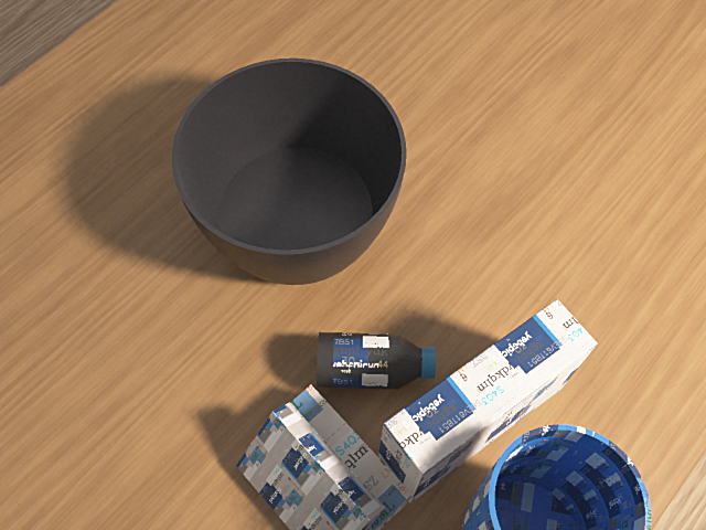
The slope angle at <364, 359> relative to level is 17°.
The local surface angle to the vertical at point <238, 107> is 10°.
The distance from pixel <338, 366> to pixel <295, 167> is 255 millimeters.
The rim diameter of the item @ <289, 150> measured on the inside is 214 millimeters.
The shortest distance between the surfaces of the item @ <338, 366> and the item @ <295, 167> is 54 millimeters.
